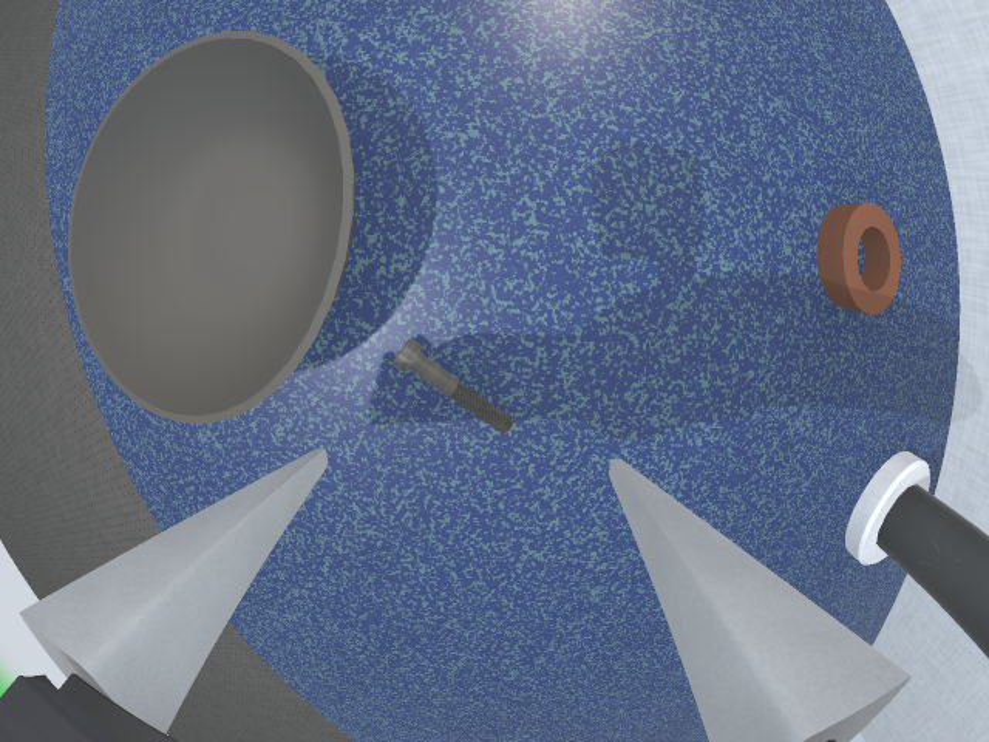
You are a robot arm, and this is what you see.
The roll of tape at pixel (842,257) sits 188 mm from the gripper's fingertips.
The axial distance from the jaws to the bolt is 23 mm.
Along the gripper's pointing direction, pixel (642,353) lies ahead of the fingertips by 35 mm.
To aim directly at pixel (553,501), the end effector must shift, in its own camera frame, down.
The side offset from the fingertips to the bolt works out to 7 mm left.
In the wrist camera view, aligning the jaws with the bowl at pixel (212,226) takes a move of 112 mm left and 91 mm up.
